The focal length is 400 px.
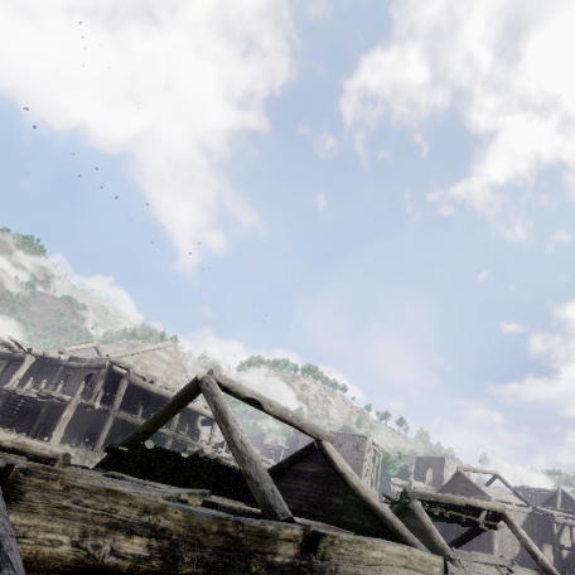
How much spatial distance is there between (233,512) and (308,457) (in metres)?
5.74

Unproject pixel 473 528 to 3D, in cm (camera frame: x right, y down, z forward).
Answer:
(915, 1189, 1820)

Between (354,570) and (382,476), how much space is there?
60.1 metres

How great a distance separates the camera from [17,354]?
2680cm

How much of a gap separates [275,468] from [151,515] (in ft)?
31.4

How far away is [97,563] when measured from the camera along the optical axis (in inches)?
162

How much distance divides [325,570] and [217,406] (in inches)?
177

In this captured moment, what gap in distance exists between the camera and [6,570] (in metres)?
2.18

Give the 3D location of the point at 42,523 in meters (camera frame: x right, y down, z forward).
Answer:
(-2.39, 2.34, 3.92)

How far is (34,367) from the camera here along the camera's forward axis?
2937 cm

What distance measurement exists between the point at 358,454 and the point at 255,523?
46147mm

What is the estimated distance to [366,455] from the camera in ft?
154

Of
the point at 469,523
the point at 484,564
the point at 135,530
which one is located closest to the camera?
the point at 135,530

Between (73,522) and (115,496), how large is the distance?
46cm

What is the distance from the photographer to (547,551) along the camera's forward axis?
115 ft

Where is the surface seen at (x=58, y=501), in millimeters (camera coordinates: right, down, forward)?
(-2323, 2209, 4100)

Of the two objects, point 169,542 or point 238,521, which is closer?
point 169,542

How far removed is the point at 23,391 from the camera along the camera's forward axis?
23691 mm

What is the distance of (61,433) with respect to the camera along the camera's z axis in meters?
20.1

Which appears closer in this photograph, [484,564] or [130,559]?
[130,559]

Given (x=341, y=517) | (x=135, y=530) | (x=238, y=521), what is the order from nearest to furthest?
(x=135, y=530) → (x=238, y=521) → (x=341, y=517)

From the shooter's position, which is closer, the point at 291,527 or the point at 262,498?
the point at 291,527

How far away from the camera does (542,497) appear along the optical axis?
193 ft
